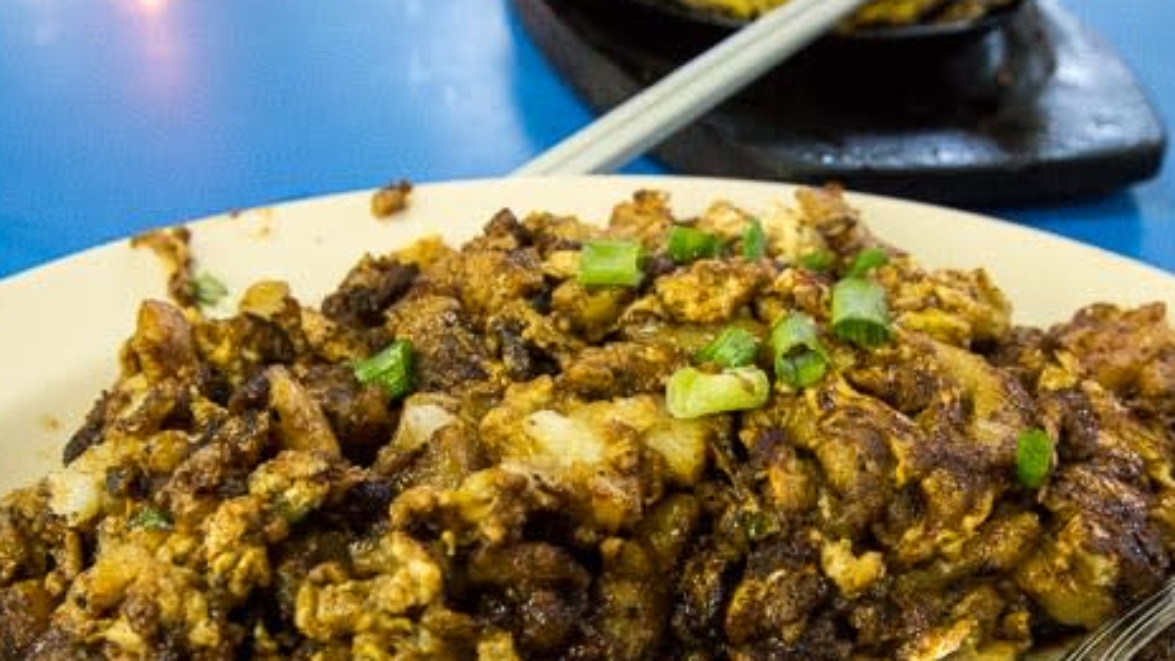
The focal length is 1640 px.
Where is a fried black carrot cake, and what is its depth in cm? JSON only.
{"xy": [593, 535], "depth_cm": 24.5}
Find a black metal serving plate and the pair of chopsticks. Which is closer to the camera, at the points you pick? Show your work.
Black metal serving plate: at (877, 105), depth ≈ 45.9 cm
Pair of chopsticks: at (748, 51), depth ≈ 40.4 cm
Depths: 40.4 < 45.9
Closer: pair of chopsticks
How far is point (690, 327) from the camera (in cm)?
27.9
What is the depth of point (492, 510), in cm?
23.4
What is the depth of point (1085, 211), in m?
0.458
